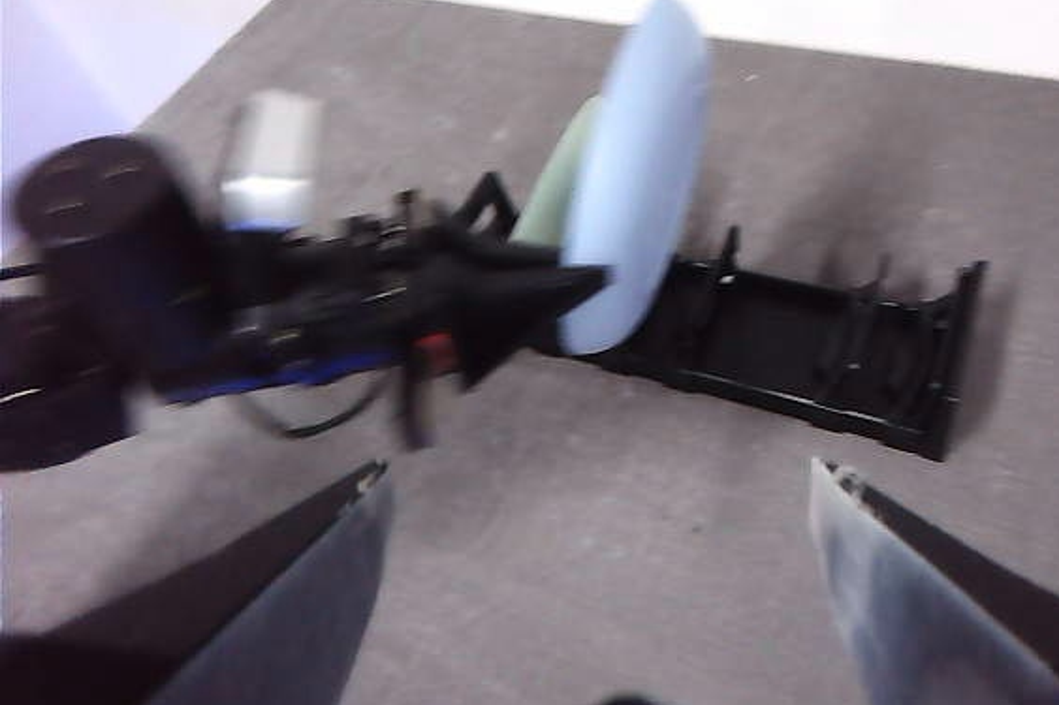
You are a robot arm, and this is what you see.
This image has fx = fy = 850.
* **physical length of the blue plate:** 0.198m
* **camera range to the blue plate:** 0.425m
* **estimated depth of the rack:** 0.636m
